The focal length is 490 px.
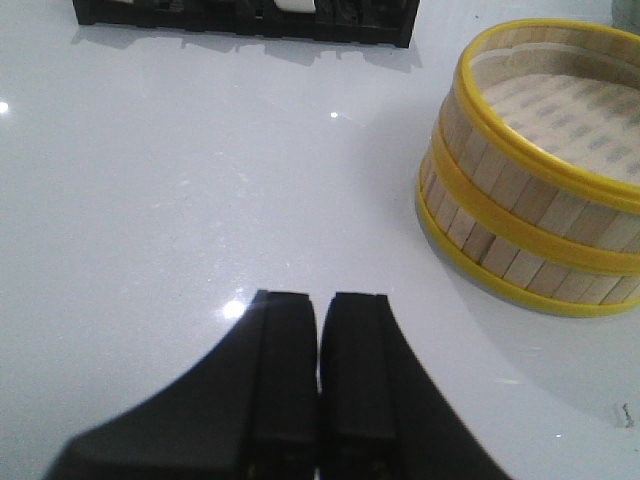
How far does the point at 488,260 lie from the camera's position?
368mm

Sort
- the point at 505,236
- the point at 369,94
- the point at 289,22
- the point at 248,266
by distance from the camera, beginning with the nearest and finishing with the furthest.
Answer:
the point at 505,236, the point at 248,266, the point at 369,94, the point at 289,22

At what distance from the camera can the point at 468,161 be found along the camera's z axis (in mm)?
346

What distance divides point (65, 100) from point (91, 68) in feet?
0.199

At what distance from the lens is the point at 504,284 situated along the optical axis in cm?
37.0

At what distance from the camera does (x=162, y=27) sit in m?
0.599

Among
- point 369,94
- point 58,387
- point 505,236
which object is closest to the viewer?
point 58,387

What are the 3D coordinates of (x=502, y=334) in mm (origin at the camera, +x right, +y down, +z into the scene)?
(131, 84, 356)

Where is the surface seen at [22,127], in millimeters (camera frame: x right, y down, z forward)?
(-274, -83, 455)

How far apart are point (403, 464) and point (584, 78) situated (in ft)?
1.301

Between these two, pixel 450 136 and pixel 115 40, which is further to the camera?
pixel 115 40

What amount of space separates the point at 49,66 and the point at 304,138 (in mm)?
287

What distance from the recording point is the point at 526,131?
332 millimetres

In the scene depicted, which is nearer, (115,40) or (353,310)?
(353,310)

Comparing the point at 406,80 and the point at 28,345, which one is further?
the point at 406,80

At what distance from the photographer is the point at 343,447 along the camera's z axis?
0.238 feet

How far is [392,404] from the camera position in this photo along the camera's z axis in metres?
0.079

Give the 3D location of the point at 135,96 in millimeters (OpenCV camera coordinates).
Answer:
(-189, -124, 504)

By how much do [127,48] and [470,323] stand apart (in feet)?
1.548

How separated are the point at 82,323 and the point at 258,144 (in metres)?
0.224

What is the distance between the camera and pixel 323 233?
1.327ft

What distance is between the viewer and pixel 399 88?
1.842 ft

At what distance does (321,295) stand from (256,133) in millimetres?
196
